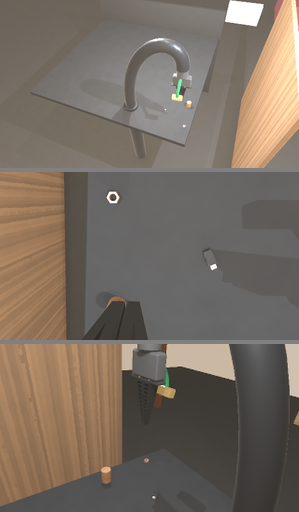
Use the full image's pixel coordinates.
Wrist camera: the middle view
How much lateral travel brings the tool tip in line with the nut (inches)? Left 1.5 inches
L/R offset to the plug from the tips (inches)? Right 3.4 inches
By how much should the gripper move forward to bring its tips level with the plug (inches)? Approximately 6.3 inches
